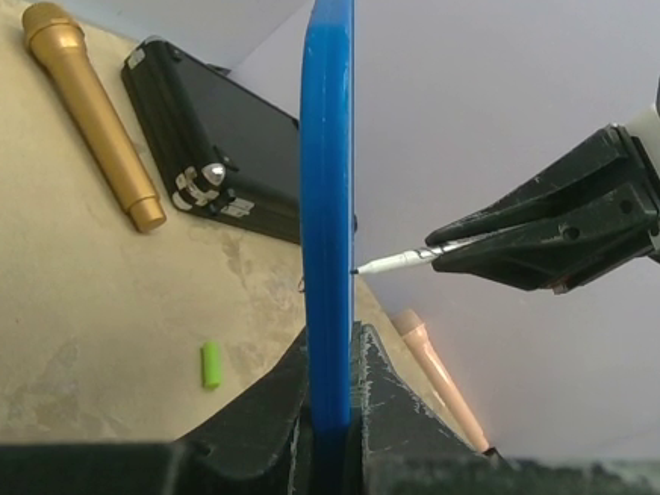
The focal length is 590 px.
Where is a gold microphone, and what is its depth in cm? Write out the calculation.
Location: (55, 37)
Opposite edges: (35, 5), (163, 223)
Size in the image = √((163 - 35)² + (223 - 5)²) = 253 px
Physical size ≈ 23.1 cm
Distance = focal length × physical size / size in the image = 590 × 23.1 / 253 = 53.9 cm
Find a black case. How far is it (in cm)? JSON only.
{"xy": [200, 118], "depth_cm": 59.6}
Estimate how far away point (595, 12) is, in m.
0.806
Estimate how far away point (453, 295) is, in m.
0.880
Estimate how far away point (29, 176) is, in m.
0.442
